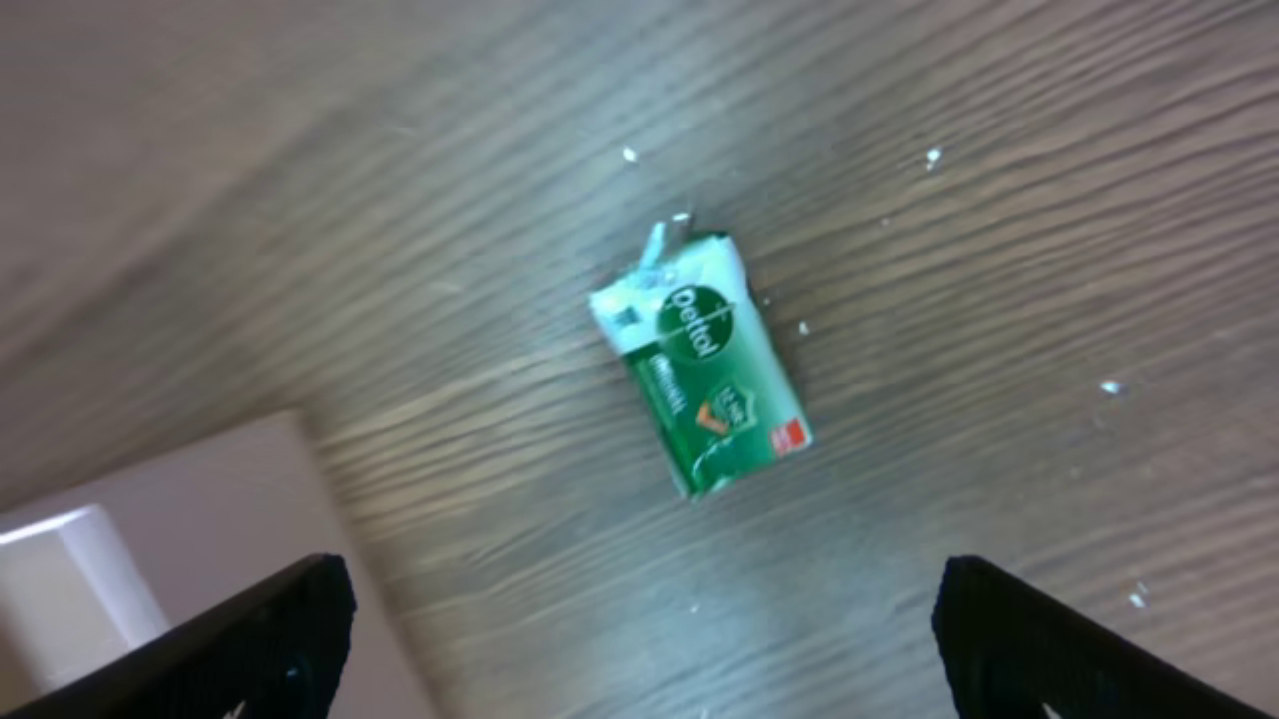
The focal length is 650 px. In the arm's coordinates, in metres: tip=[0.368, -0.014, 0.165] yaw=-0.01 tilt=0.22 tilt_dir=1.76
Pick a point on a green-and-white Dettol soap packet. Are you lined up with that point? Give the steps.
Green-and-white Dettol soap packet: at (676, 316)
Spot straight below the gripper: (653, 367)
Gap right in the image ≈ 0.009 m
Gap up in the image ≈ 0.019 m
Image right, in the arm's axes = (cos(yaw), sin(yaw)) = (cos(-0.01), sin(-0.01)) = (1.000, -0.010)
Image up, in the arm's axes = (-sin(yaw), cos(yaw)) = (0.010, 1.000)
Move = gap right × image right + gap up × image up = 0.009 × (1.000, -0.010) + 0.019 × (0.010, 1.000) = (0.009, 0.019) m
Target = tip + move = (0.368, -0.014) + (0.009, 0.019) = (0.377, 0.005) m
Distance to move = √(0.009² + 0.019²) = 0.021 m
Lined up (within 0.02 m)? 0.021 ≥ 0.02, so no
